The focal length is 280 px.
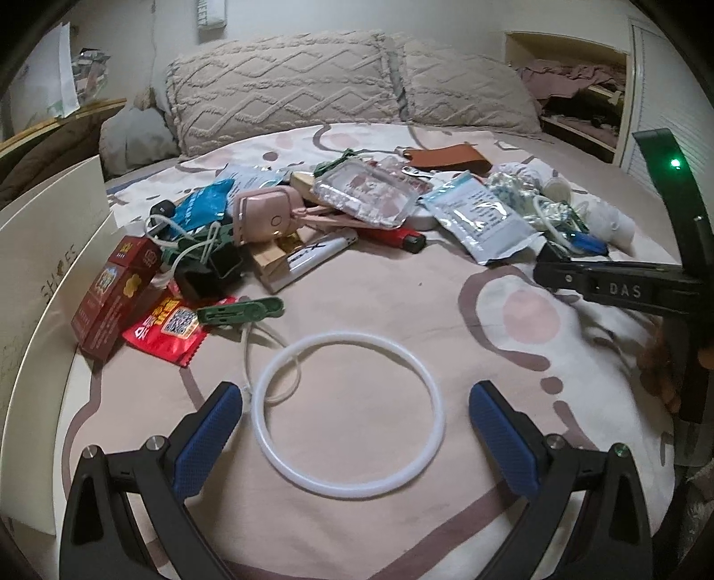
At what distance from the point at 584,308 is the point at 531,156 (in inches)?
16.36

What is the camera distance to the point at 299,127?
2.084 ft

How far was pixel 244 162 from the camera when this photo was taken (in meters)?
0.372

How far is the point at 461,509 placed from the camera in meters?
0.076

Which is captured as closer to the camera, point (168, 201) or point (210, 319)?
point (210, 319)

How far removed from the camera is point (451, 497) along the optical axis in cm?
8.1

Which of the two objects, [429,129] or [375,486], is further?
[429,129]

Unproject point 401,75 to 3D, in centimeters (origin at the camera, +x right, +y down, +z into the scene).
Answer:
(15.5, -74.2, 64.2)

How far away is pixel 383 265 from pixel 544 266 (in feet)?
0.388

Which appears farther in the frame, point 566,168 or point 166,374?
point 566,168

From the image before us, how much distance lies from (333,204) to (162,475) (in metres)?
0.185

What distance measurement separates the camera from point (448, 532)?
7.0cm

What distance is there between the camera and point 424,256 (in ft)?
0.632

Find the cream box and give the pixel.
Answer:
(48, 249)

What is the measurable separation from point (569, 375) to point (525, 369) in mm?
30

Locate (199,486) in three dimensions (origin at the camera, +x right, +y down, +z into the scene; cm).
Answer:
(-4.8, 5.6, 6.2)

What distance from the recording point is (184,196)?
12.58 inches

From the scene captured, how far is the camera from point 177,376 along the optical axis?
0.122 meters

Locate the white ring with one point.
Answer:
[349, 414]
